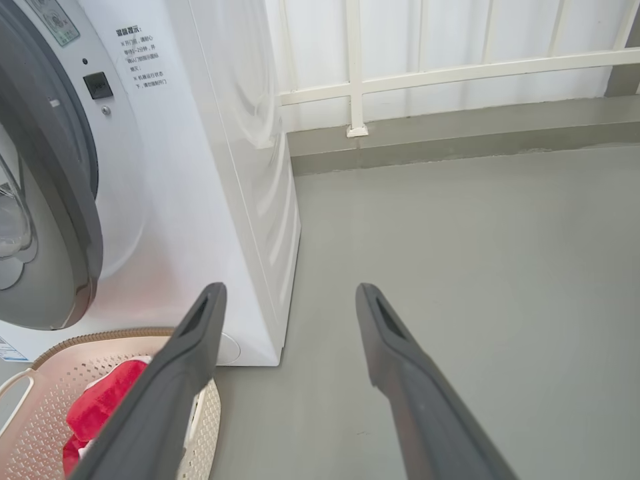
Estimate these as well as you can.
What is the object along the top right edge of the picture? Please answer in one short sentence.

It is a white railing with vertical bars.

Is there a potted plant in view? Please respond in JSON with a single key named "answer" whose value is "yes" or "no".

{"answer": "no"}

Which is the closer of the two, the spot at (256, 401) or the machine at pixel (188, 167)?

The spot at (256, 401) and the machine at pixel (188, 167) differ in depth, and the closer of them is the machine at pixel (188, 167).

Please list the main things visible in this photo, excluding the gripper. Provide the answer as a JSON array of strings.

["washing machine", "laundry basket", "red cloth item", "railing", "floor"]

